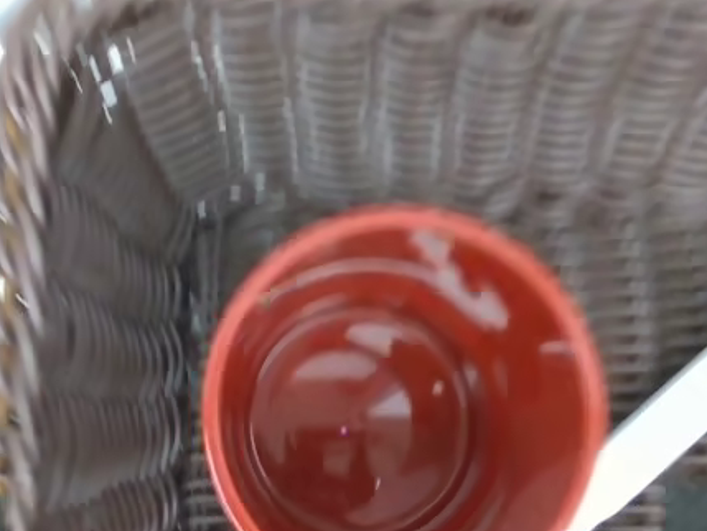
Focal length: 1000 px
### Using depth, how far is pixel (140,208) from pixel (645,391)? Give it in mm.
160 mm

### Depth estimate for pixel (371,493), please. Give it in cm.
29.6 cm

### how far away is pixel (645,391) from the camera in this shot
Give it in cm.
31.1 cm

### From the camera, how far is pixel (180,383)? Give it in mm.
296 mm

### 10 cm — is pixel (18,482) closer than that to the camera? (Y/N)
N

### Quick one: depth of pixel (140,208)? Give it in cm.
27.6 cm

